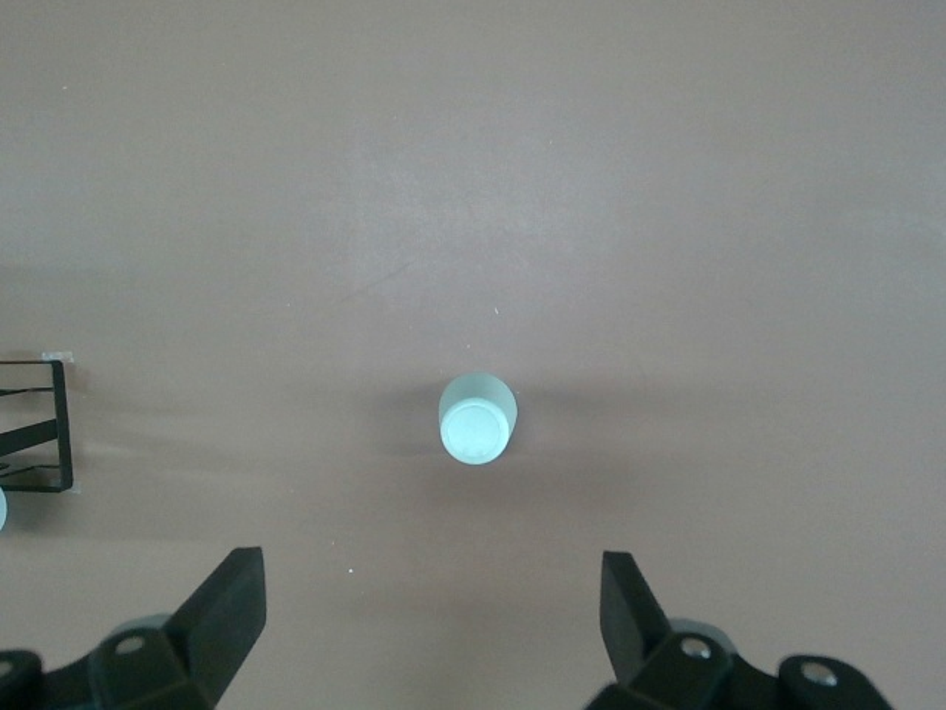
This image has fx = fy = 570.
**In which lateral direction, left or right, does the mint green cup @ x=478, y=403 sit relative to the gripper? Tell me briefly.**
Easy: right.

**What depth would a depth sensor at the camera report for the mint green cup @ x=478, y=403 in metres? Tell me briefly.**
The mint green cup @ x=478, y=403 sits about 0.463 metres away.

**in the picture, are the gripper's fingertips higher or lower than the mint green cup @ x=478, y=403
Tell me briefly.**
In the picture, the gripper's fingertips appear lower than the mint green cup @ x=478, y=403.

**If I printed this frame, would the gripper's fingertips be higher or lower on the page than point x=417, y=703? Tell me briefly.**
The gripper's fingertips are higher in the frame.

